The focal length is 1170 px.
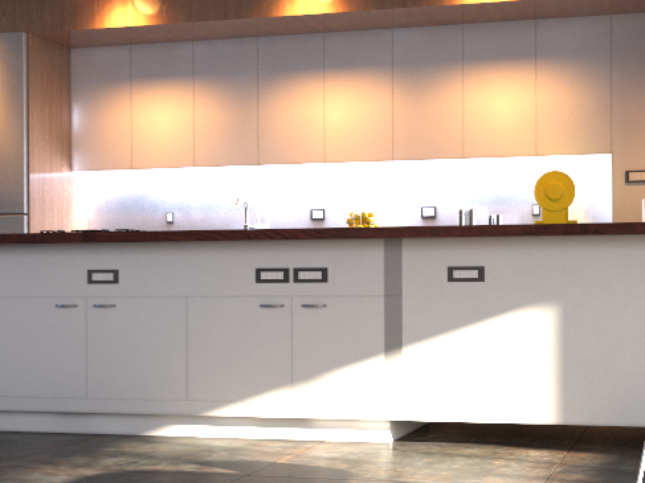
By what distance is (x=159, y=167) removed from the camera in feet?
27.8

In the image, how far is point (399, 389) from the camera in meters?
5.15

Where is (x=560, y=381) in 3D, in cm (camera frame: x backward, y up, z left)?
(-493, -60, -102)

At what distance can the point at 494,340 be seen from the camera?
16.5 feet

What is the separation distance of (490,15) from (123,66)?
272 centimetres

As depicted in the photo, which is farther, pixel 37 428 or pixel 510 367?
pixel 37 428

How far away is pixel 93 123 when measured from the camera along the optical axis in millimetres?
8654

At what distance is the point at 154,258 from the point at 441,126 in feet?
9.60

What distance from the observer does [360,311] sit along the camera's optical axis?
5.22 m

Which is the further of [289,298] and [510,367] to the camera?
[289,298]

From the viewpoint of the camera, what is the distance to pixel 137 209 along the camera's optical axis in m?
8.79

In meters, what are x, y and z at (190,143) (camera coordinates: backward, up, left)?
(-8.41, 0.69, 0.93)

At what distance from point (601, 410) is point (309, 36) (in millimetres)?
4115

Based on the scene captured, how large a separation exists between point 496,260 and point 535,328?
0.34 meters

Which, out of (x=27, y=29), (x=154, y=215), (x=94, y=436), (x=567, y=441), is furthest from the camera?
(x=154, y=215)

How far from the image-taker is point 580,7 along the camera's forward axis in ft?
24.0

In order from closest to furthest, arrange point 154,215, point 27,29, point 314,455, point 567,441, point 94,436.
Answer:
point 314,455 < point 567,441 < point 94,436 < point 27,29 < point 154,215

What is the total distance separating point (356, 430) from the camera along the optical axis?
5.26 meters

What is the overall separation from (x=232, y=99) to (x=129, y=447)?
369 centimetres

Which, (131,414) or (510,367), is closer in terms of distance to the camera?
(510,367)

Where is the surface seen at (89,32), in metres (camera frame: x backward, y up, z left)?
(-8.18, 1.43, 1.59)

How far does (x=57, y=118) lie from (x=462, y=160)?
9.56 feet

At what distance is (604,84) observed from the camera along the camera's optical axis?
752cm
